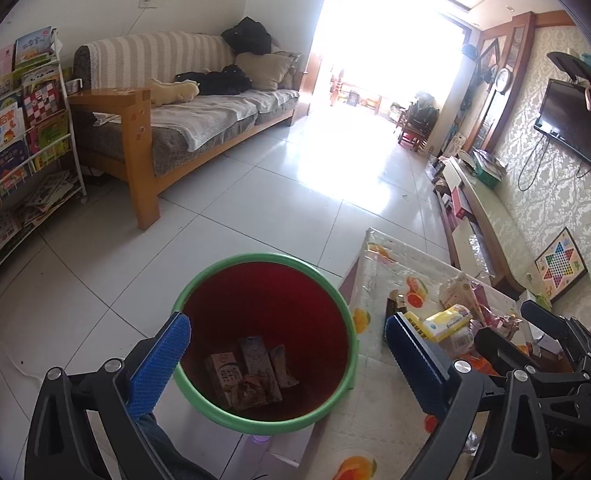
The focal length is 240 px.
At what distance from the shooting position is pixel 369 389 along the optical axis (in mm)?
270

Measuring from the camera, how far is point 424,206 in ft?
5.665

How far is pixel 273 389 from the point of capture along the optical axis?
1.286 ft

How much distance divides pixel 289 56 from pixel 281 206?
1.525m

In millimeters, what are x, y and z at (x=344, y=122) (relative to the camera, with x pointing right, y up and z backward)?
(665, 1566, -2933)

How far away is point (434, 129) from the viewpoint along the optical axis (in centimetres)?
262.7

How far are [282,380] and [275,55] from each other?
222.9 centimetres

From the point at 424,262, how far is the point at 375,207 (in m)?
1.064

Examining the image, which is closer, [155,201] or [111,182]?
[155,201]

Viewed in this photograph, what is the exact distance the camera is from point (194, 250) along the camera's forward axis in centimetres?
91.1

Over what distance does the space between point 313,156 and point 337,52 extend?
2400mm

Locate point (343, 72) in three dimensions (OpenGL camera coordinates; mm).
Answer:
(810, 2782, -3283)

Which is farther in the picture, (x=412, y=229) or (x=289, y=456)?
(x=412, y=229)

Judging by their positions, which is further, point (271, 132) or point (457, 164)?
point (271, 132)

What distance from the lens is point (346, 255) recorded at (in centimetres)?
110.1

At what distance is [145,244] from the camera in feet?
2.825

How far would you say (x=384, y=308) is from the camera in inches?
14.82

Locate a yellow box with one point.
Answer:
(446,323)
